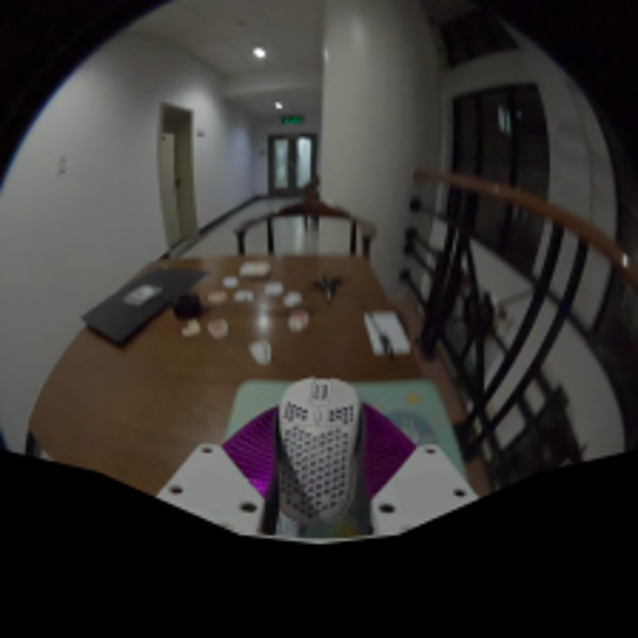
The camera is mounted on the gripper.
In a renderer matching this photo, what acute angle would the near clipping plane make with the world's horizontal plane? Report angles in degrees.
56
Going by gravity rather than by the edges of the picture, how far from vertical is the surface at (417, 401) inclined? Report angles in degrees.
89
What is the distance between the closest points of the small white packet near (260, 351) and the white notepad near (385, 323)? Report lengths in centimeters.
16
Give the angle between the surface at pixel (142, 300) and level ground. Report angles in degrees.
2
